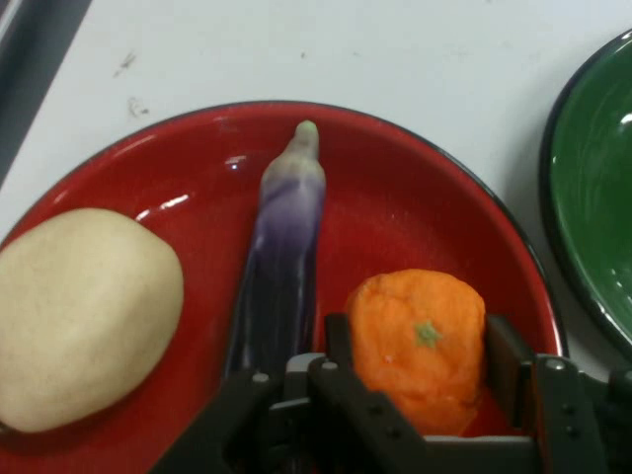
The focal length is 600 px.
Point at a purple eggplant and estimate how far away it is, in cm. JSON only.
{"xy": [281, 268], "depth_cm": 24.0}
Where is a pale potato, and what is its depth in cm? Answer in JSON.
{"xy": [84, 316], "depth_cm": 21.2}
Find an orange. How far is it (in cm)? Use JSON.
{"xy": [420, 337], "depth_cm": 16.9}
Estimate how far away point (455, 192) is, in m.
0.257
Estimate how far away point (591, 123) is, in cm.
27.9
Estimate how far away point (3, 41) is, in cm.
36.0
